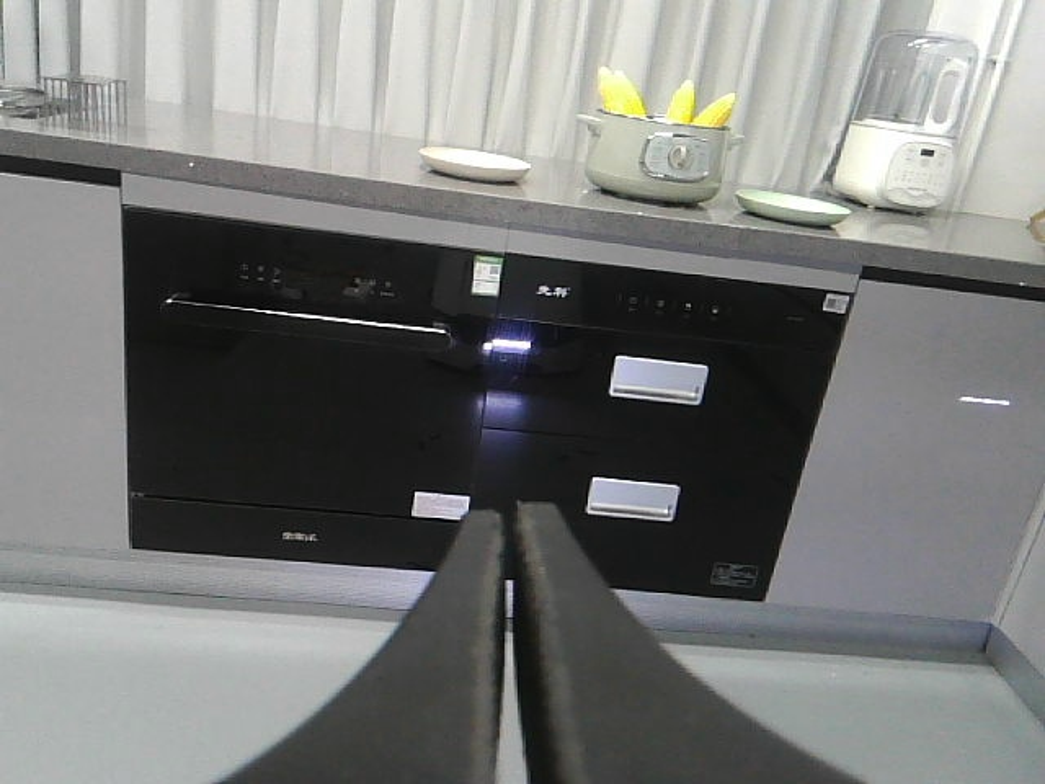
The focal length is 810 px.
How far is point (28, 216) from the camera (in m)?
1.229
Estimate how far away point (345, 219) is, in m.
1.270
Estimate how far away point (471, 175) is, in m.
1.349
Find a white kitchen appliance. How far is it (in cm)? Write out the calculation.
Location: (902, 138)
Opposite edges: (887, 205), (921, 32)
Size in the image = √((921 − 887)² + (205 − 32)²) = 176 px
Actual size ≈ 36.8 cm
Distance from the camera = focal length × actual size / size in the image = 810 × 36.8 / 176 = 169.4 cm
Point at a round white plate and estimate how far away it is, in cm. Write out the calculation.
Location: (492, 170)
Opposite edges: (422, 156), (525, 173)
Size in the image = √((525 − 422)² + (173 − 156)²) = 104 px
Actual size ≈ 17.6 cm
Distance from the camera = focal length × actual size / size in the image = 810 × 17.6 / 104 = 137.1 cm
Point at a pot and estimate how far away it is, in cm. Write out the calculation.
Location: (655, 159)
Opposite edges: (589, 150), (722, 167)
Size in the image = √((722 − 589)² + (167 − 150)²) = 134 px
Actual size ≈ 22.9 cm
Distance from the camera = focal length × actual size / size in the image = 810 × 22.9 / 134 = 138.4 cm
